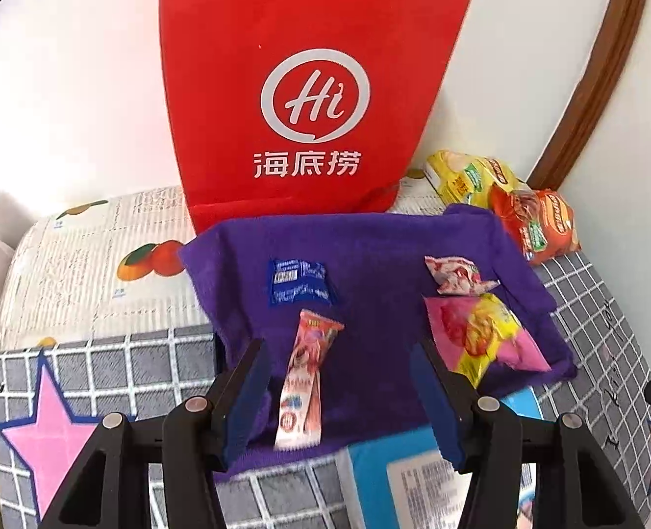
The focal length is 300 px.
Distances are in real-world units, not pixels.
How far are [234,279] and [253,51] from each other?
185mm

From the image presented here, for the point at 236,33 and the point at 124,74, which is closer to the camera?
the point at 236,33

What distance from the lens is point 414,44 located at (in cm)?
17.7

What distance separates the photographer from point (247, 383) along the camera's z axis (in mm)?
88

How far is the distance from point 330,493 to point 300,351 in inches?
4.45

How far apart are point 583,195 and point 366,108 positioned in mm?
587

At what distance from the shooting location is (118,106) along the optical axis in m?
0.241

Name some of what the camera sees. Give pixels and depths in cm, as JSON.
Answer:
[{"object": "red-and-white wrapper", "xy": [455, 275], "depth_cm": 28.2}, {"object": "long pink stick packet", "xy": [303, 384], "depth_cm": 19.0}, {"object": "small blue packet", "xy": [301, 282], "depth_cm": 25.7}, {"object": "red paper bag", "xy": [298, 90], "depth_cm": 19.3}, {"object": "purple towel", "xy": [377, 266], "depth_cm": 30.0}, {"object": "pink-and-yellow bag", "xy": [485, 340], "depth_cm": 21.4}]

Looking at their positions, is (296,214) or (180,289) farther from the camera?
(296,214)

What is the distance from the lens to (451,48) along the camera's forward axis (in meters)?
0.184

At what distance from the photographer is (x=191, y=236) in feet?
0.998

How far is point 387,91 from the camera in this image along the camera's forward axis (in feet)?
0.688

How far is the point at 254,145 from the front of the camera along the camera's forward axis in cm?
22.6

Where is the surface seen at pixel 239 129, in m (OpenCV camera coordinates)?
(-0.067, -0.104, 0.210)

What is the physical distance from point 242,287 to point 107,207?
0.762 feet

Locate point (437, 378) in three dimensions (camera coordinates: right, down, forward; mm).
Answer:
(34, 35, 84)

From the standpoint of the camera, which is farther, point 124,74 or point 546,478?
point 124,74

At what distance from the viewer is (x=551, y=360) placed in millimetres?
228
